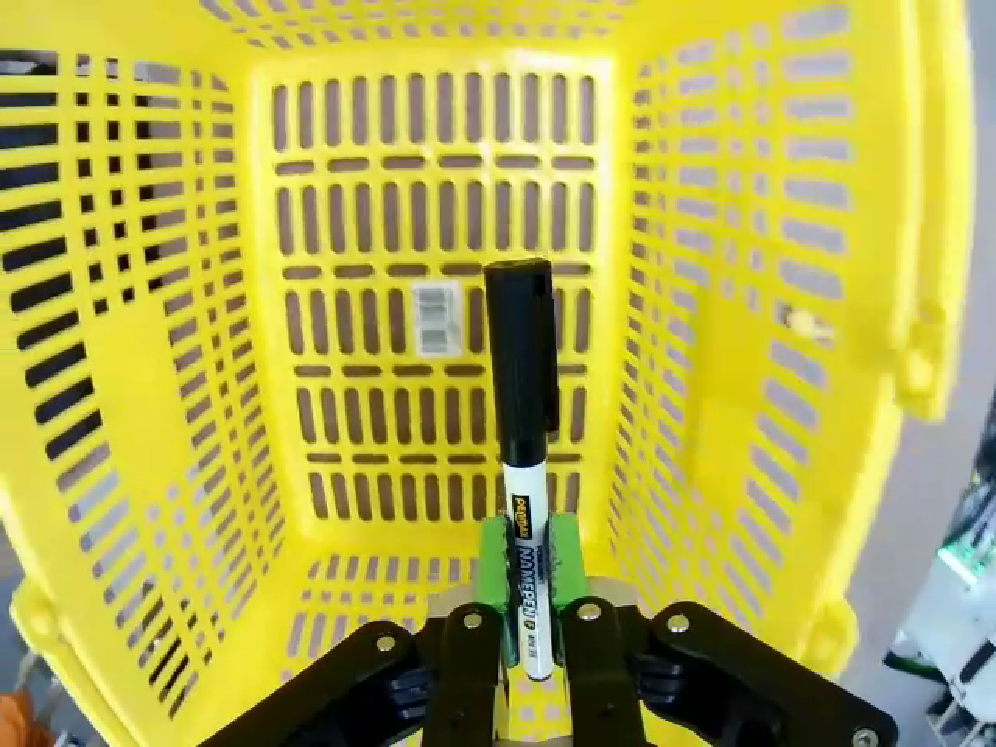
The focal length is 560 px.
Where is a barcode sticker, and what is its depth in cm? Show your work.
Pixel: (438, 299)
Opposite edges: (437, 284), (440, 357)
Size in the image = sqrt((440 - 437)^2 + (357 - 284)^2) = 73 px
Actual size: about 3.8 cm
Depth = focal length * actual size / size in the image = 560 * 3.8 / 73 = 29.2 cm
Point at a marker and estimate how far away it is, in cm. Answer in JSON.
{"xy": [517, 287], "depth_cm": 11.8}
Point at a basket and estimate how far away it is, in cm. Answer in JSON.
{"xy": [260, 195], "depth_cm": 25.6}
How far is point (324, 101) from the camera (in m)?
0.24
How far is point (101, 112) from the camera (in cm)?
14.1
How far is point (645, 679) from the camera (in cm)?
9.6
